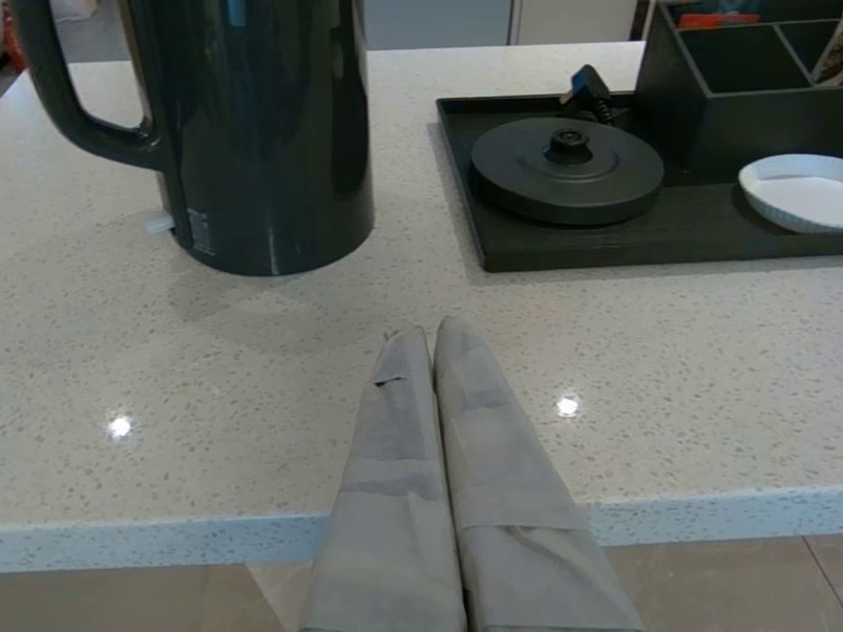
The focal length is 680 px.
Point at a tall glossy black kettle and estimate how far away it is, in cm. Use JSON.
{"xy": [248, 134], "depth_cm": 36.6}
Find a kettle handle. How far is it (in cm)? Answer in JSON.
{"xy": [127, 145], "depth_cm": 36.2}
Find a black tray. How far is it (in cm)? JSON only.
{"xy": [700, 227], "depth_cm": 46.8}
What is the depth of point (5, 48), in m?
2.707
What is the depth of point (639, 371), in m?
0.375
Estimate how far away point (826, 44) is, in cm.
51.9
